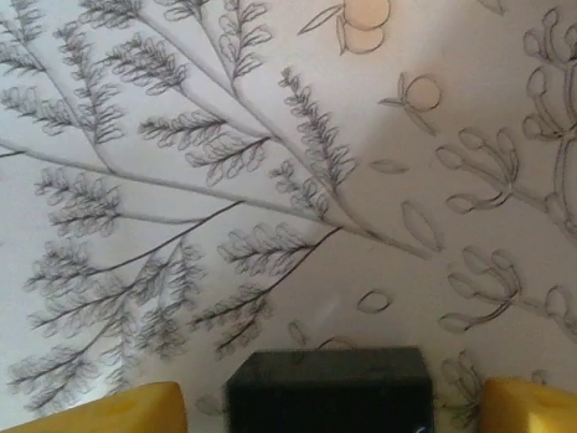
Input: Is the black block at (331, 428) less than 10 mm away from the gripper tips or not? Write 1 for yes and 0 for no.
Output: 0
